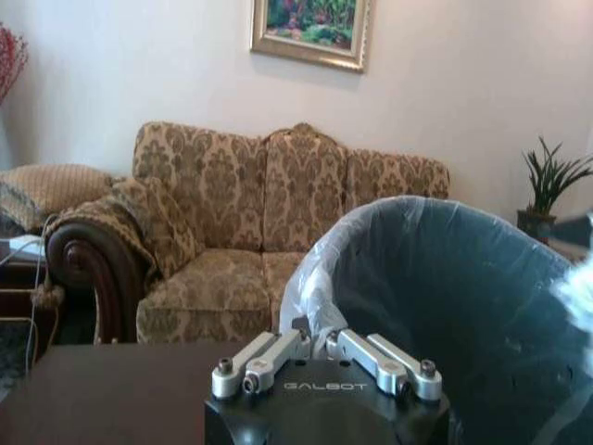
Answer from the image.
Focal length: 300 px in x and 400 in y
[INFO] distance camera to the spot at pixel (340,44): 214.2 cm
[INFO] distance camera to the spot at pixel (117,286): 120.0 cm
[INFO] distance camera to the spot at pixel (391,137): 232.1 cm
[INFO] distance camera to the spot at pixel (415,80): 229.6 cm
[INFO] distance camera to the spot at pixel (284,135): 195.1 cm
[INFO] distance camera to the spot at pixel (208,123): 204.5 cm
